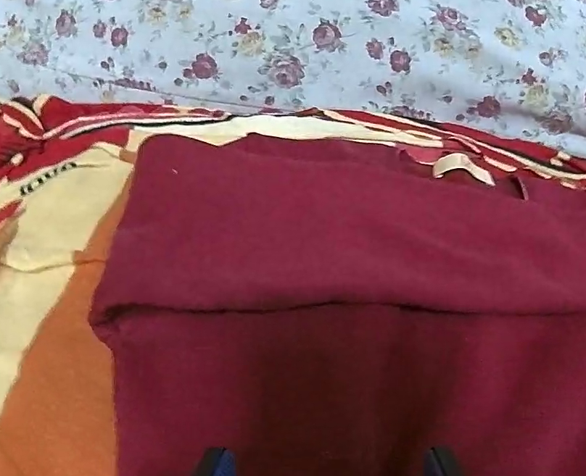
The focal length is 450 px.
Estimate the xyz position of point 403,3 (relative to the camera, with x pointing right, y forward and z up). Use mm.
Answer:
(93, 362, 221)

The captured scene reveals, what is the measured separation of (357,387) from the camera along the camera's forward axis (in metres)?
0.163

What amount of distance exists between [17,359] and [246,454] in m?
0.128

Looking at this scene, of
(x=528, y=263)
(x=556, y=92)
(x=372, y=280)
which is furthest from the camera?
(x=556, y=92)

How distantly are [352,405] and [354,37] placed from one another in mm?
329

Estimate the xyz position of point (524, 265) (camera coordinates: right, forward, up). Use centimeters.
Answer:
(12.2, 21.4, -1.0)

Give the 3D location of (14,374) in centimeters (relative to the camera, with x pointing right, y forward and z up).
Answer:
(-13.7, 17.8, -5.7)

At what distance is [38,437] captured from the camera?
0.156m

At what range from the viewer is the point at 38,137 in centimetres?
38.2

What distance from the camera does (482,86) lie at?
1.211 feet

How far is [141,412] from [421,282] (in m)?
0.132

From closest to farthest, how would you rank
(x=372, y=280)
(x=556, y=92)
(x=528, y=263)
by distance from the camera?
(x=372, y=280) → (x=528, y=263) → (x=556, y=92)

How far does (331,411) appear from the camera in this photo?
0.156 meters

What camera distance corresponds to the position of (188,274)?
0.613ft

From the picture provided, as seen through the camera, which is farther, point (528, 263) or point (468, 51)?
point (468, 51)

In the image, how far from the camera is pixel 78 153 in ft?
1.160

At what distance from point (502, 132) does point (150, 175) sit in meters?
0.323

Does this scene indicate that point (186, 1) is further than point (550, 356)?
Yes

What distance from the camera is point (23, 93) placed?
0.401 metres

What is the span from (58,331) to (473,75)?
1.246ft

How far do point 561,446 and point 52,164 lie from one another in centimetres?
41.1

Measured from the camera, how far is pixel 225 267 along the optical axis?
19.2 cm

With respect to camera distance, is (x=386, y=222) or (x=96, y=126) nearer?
(x=386, y=222)
